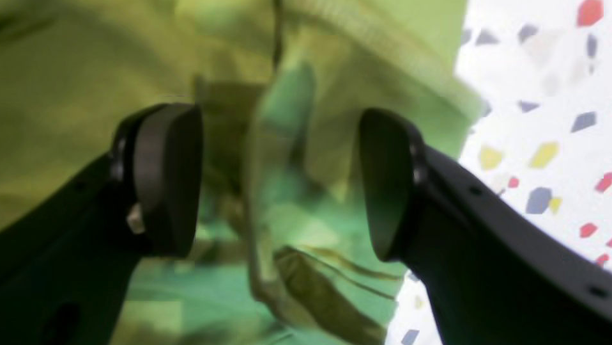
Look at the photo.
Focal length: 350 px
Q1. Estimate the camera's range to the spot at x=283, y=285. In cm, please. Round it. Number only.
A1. 13

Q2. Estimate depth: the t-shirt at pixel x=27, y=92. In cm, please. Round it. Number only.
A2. 10

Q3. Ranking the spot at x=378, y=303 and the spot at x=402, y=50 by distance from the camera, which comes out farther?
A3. spot at x=378, y=303

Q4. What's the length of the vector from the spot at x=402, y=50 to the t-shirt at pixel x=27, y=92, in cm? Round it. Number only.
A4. 12

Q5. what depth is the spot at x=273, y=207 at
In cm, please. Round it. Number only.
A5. 13

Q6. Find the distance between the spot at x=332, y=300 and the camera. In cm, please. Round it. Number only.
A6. 14

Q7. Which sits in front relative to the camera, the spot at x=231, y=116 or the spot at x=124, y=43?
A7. spot at x=124, y=43

